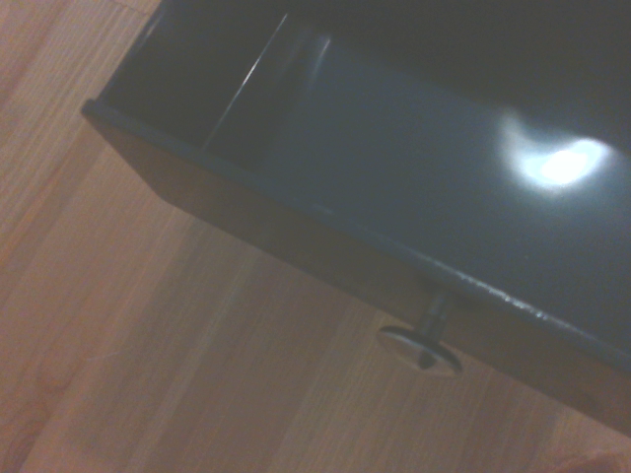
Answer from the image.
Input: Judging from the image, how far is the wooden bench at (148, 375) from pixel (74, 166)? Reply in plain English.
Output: That's roughly 109 mm.
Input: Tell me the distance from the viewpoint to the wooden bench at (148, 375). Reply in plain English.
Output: About 258 mm from the camera.
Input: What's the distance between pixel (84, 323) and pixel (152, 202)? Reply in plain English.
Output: I get 63 mm.
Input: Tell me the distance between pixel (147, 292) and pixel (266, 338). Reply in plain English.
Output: Just about 59 mm.
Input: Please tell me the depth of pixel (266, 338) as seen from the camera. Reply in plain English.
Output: It's roughly 259 mm from the lens.
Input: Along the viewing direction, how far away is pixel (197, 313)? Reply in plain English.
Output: Roughly 265 mm from the viewpoint.
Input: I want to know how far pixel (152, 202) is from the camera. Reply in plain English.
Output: Maybe 283 mm.
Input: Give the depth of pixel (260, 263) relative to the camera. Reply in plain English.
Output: I'd say 270 mm.
